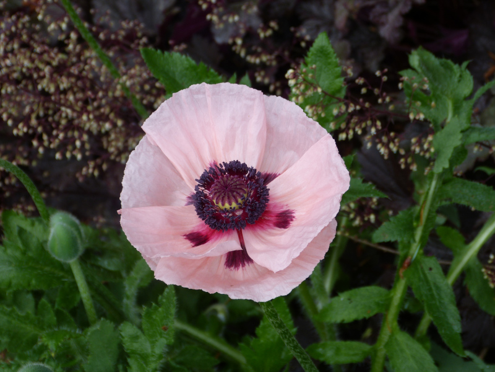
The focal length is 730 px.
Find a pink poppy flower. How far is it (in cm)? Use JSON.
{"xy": [232, 193], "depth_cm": 36.3}
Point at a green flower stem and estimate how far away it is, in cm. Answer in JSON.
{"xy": [335, 258], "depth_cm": 48.9}
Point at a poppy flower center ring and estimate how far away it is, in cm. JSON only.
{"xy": [230, 196], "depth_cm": 36.2}
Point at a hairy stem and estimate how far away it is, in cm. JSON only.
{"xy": [211, 341], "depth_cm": 44.7}
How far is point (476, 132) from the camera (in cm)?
38.8
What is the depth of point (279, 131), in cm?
35.9
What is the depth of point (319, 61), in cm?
40.2
